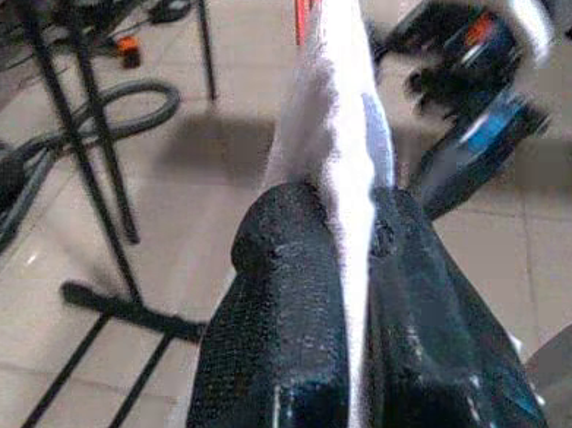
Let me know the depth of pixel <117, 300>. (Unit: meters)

1.158

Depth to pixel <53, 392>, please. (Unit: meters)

1.053

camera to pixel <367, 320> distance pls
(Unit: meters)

0.071

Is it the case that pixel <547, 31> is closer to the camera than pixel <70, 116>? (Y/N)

Y

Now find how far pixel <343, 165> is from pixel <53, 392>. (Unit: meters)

1.100

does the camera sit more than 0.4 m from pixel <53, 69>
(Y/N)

Y

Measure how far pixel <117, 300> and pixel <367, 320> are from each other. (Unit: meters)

1.147

